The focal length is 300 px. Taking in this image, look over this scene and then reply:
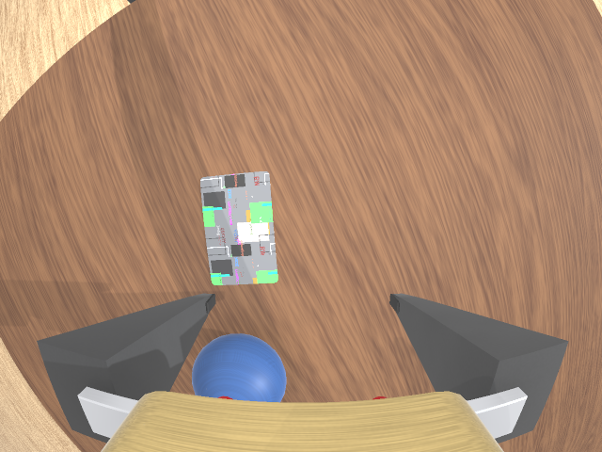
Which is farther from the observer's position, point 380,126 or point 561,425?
point 561,425

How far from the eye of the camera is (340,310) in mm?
234

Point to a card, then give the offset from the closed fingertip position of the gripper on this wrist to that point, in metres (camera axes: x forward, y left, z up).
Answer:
(239,228), offset (0.058, 0.048, 0.040)

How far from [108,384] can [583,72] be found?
18.35 inches

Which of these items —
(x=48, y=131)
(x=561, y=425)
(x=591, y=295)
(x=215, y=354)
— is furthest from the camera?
(x=561, y=425)

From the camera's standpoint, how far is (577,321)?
9.60 inches

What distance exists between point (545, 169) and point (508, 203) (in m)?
0.06

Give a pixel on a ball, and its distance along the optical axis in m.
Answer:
(239, 370), 0.176 m

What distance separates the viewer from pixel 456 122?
0.21 metres

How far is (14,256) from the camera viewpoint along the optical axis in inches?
8.90

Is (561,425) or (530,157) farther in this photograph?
(561,425)

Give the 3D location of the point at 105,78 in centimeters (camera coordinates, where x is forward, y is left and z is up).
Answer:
(20.4, 17.5, 13.2)

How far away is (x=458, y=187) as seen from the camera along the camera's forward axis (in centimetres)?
22.1

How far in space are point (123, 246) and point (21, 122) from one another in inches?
7.77

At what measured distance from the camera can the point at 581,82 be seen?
8.00 inches

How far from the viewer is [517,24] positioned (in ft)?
0.65

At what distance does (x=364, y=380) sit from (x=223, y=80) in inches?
11.19

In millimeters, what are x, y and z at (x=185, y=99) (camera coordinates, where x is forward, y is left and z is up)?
(209, 91, 100)

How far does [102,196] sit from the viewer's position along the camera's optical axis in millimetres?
219
